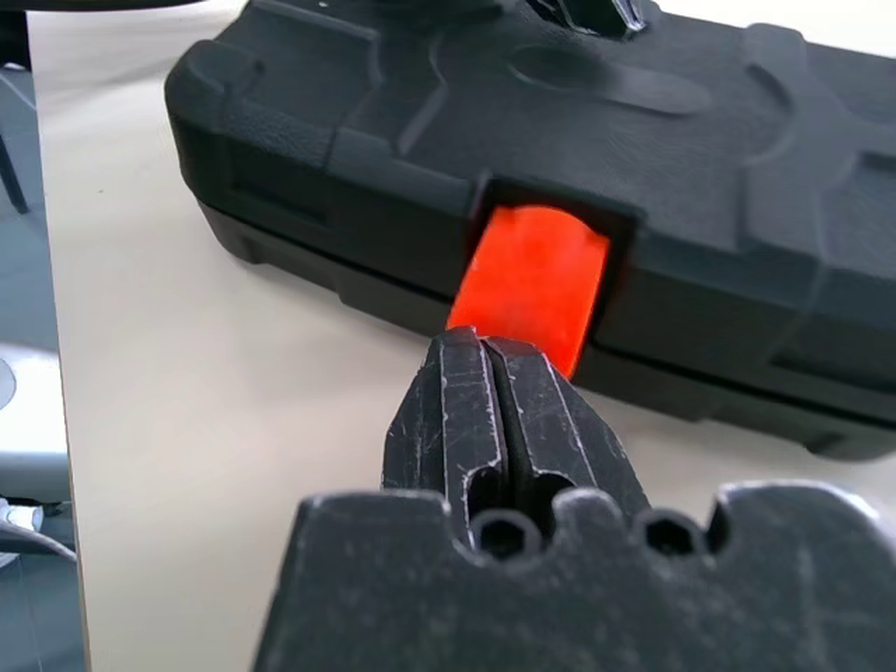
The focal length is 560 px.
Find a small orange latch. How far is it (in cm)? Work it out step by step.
Location: (534, 276)
Opposite edges: (474, 255), (593, 306)
Size in pixels = √((593 − 474)² + (306 − 255)²) = 129 px
Actual size ≈ 2.8 cm
Distance from the camera = focal length × actual size ÷ size in pixels = 560 × 2.8 ÷ 129 = 12.2 cm
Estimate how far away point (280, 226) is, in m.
0.154
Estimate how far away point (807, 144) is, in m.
0.147
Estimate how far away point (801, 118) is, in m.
0.156
